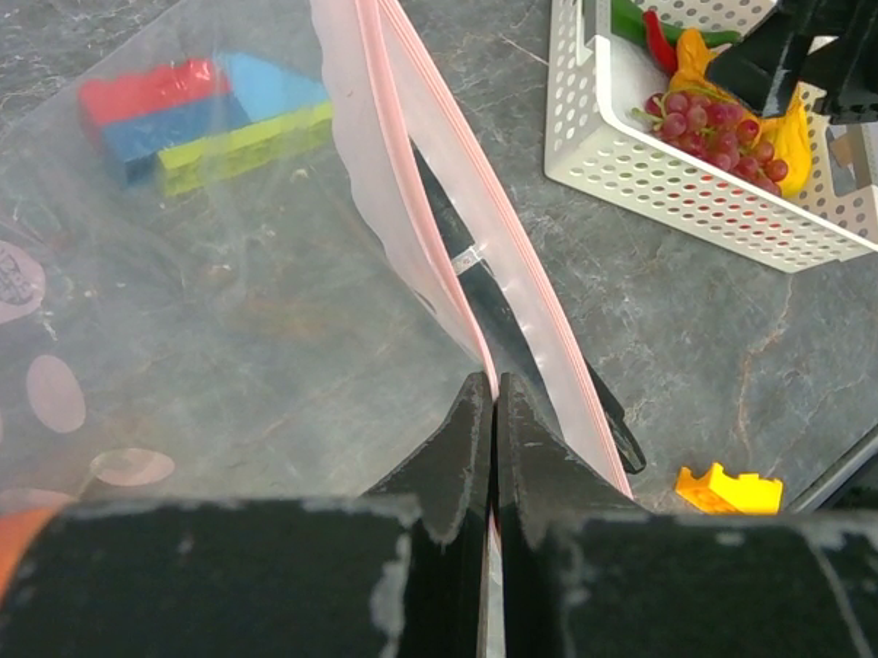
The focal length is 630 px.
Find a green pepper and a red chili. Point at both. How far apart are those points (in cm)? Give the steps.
Green pepper: pixel (625, 13), depth ~ 51.0 cm
Red chili: pixel (655, 40), depth ~ 51.5 cm
Gap in the image plane ~ 3.2 cm
Depth gap = 51.5 - 51.0 = 0.5 cm
Total distance = sqrt(gap in the image plane**2 + depth gap**2) = sqrt(3.2**2 + 0.5**2) = 3.2 cm
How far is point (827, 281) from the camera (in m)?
0.592
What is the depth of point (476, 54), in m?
0.448
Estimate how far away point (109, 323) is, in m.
0.285
